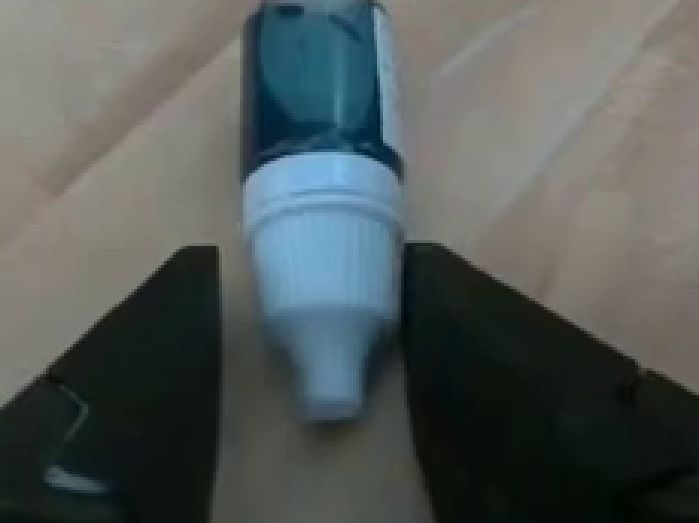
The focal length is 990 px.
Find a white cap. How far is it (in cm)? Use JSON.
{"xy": [323, 241], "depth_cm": 10.0}
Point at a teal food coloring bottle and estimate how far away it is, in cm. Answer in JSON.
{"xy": [323, 92], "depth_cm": 10.8}
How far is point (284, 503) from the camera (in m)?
0.099
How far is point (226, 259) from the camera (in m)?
0.116
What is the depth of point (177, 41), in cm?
13.6
